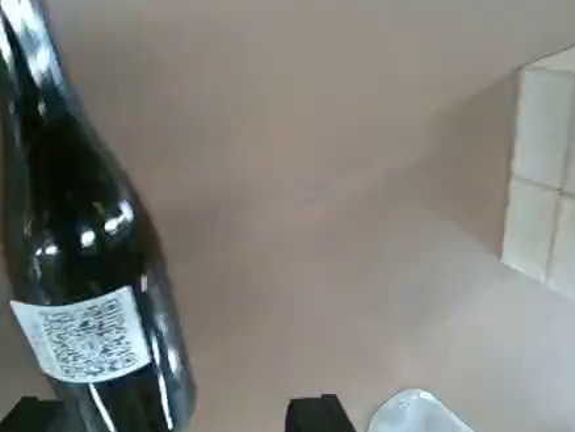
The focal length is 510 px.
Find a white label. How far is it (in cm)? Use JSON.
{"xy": [88, 340], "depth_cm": 26.0}
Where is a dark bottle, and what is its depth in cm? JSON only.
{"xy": [95, 307], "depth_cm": 25.4}
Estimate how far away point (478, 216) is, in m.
0.474
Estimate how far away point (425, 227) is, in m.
0.451
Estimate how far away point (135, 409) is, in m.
0.287
